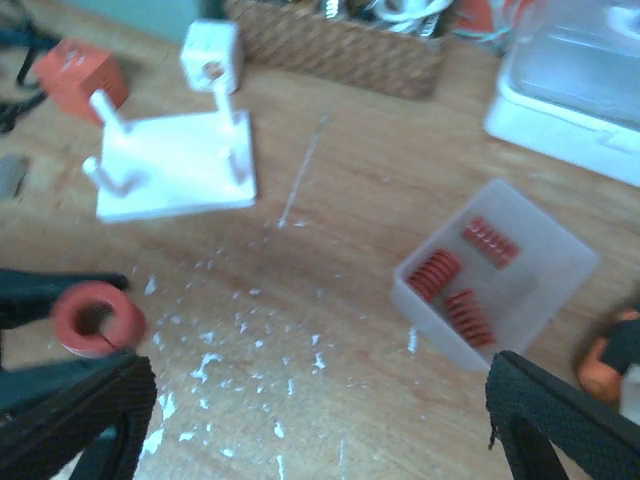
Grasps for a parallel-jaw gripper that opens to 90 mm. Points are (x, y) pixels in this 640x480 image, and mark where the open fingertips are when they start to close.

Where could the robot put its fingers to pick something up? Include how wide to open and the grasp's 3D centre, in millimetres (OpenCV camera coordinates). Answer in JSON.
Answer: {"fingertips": [[427, 228], [476, 272]], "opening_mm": 58, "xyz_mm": [123, 11, 355]}

